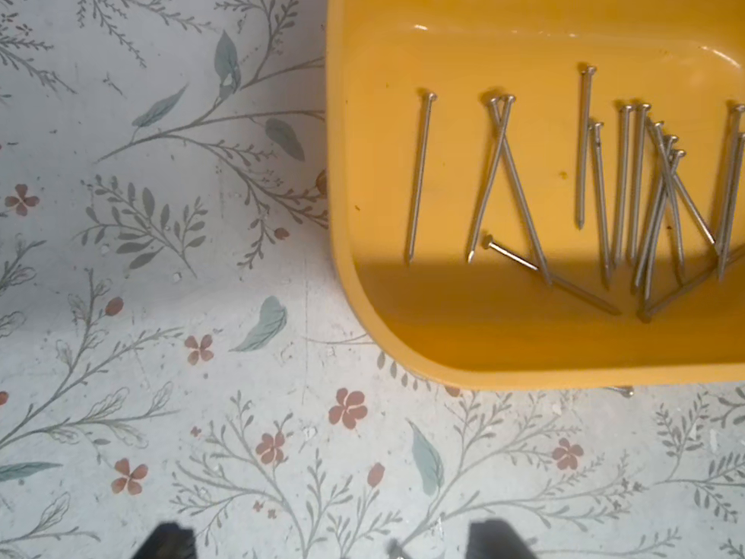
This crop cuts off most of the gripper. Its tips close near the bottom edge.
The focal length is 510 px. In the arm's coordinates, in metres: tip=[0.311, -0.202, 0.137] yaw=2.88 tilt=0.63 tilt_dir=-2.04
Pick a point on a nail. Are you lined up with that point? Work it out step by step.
Nail: pixel (429, 98)
Spot straight below the gripper: (280, 429)
Offset right in the picture ≈ 0.065 m
Offset up in the picture ≈ 0.136 m
Picture right, in the arm's axes = (cos(yaw), sin(yaw)) = (cos(2.88), sin(2.88)) = (-0.966, 0.259)
Picture up, in the arm's axes = (-sin(yaw), cos(yaw)) = (-0.259, -0.966)
Move = offset right * picture right + offset up * picture up = 0.065 * (-0.966, 0.259) + 0.136 * (-0.259, -0.966) = (-0.098, -0.115) m
Goal = tip + move = (0.311, -0.202) + (-0.098, -0.115) = (0.213, -0.317) m
Distance to move = sqrt((-0.098)^2 + (-0.115)^2) = 0.151 m
Lined up (within 0.02 m)? 0.151 >= 0.02, so no
